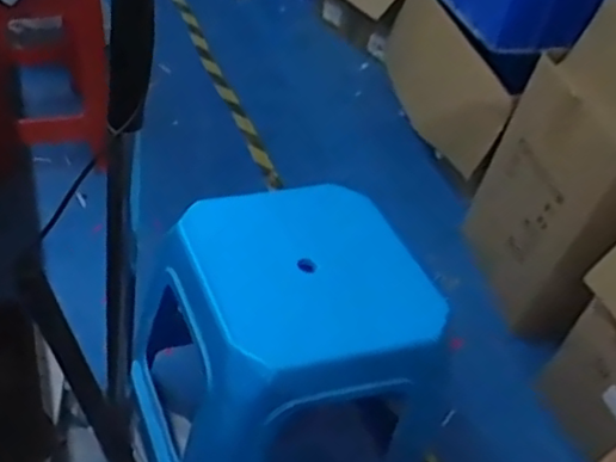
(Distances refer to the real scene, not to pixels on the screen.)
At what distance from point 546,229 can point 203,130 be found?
80.1cm

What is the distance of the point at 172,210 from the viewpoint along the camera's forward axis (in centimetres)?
164.5

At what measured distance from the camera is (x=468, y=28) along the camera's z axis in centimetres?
176.2

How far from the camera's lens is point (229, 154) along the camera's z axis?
1.818 metres

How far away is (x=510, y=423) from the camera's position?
1370mm

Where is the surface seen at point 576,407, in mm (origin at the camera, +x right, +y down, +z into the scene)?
(429, 298, 1399)

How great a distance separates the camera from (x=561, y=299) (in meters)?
1.504

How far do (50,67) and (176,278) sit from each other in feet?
4.412

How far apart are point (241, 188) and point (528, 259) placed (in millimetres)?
627

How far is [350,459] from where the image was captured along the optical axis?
123.8 centimetres

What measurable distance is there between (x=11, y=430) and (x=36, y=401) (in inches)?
2.41

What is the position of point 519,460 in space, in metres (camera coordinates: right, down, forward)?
(0.328, 0.379, 1.345)

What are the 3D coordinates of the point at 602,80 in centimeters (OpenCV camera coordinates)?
(45.2, -24.5, 133.4)

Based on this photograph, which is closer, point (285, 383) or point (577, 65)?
point (285, 383)

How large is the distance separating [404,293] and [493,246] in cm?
73.3

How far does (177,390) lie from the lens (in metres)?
1.299

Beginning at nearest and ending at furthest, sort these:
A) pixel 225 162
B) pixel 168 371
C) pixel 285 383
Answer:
1. pixel 285 383
2. pixel 168 371
3. pixel 225 162

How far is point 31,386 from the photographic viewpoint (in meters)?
1.055

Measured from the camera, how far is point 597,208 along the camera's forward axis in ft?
4.488

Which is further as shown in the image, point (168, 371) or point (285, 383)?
point (168, 371)

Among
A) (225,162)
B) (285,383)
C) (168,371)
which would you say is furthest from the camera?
(225,162)

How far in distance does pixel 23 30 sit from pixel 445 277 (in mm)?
1334

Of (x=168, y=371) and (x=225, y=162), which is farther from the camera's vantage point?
(x=225, y=162)
